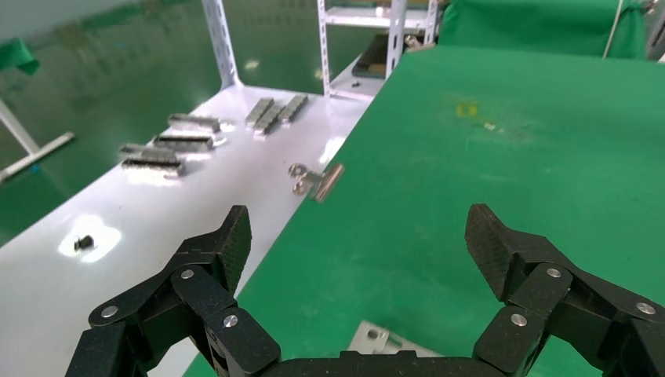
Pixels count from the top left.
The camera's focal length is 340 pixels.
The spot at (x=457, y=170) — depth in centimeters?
Approximately 44.2 cm.
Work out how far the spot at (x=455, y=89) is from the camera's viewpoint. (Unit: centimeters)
Looks like 60.4 cm.
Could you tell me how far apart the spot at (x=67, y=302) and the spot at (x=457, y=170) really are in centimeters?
~54.4 cm
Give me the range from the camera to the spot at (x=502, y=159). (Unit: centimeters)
Somewhere near 45.6 cm.
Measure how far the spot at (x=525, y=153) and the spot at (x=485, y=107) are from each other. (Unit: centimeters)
I get 12.8 cm.
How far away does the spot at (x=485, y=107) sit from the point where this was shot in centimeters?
55.4 cm, roughly.
